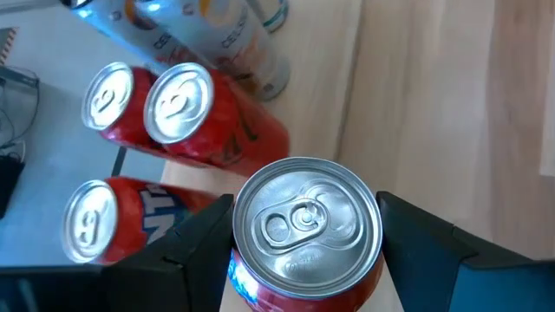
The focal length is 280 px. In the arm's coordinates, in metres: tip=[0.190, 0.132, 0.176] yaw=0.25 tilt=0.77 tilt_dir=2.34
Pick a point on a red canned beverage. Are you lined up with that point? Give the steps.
Red canned beverage: pixel (307, 261)
Where the gripper would land if it went straight down: (305, 207)
Offset right in the image: about 0.005 m
Offset up in the image: about -0.019 m
Image right, in the arm's axes = (cos(yaw), sin(yaw)) = (cos(0.25), sin(0.25)) = (0.969, 0.247)
Image up, in the arm's axes = (-sin(yaw), cos(yaw)) = (-0.247, 0.969)
Move = offset right * image right + offset up * image up = 0.005 * (0.969, 0.247) + (-0.019) * (-0.247, 0.969) = (0.010, -0.017) m
Goal = tip + move = (0.190, 0.132) + (0.010, -0.017) = (0.200, 0.115) m
Distance to move = sqrt(0.010^2 + (-0.017)^2) = 0.01972 m
Lined up (within 0.02 m)? 0.01972 < 0.02, so yes
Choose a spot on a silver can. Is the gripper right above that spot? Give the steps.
Silver can: pixel (214, 25)
Where the gripper would land if it went straight down: (305, 207)
Offset right in the image: about -0.068 m
Offset up in the image: about 0.127 m
Image right, in the arm's axes = (cos(yaw), sin(yaw)) = (cos(0.25), sin(0.25)) = (0.969, 0.247)
Image up, in the arm's axes = (-sin(yaw), cos(yaw)) = (-0.247, 0.969)
Move = offset right * image right + offset up * image up = -0.068 * (0.969, 0.247) + 0.127 * (-0.247, 0.969) = (-0.097, 0.106) m
Goal = tip + move = (0.190, 0.132) + (-0.097, 0.106) = (0.093, 0.238) m
Distance to move = sqrt((-0.097)^2 + 0.106^2) = 0.144 m
Lined up (within 0.02 m)? 0.144 >= 0.02, so no
